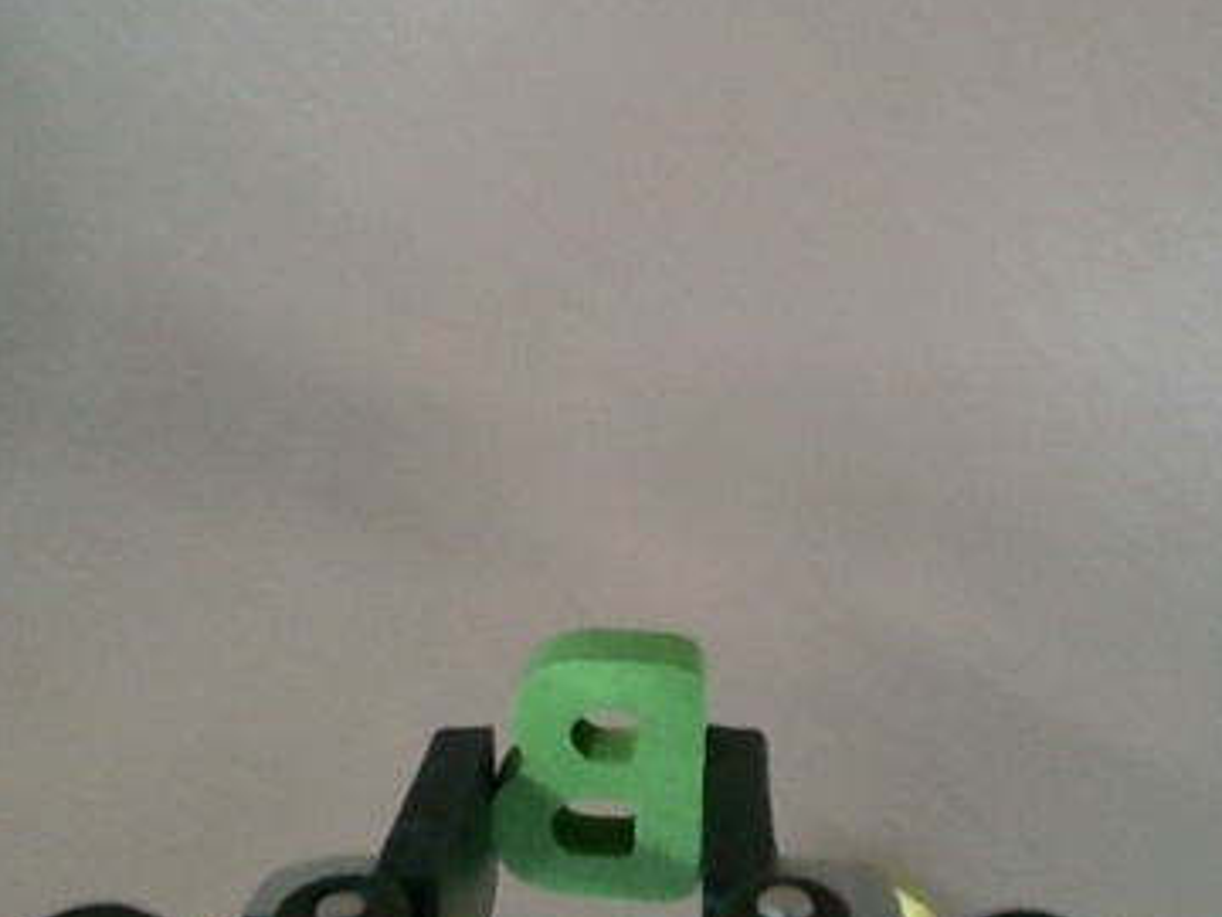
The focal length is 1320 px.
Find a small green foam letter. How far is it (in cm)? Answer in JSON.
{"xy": [602, 793], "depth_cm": 15.1}
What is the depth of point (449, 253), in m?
0.26
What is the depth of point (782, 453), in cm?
26.4
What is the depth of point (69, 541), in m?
0.27
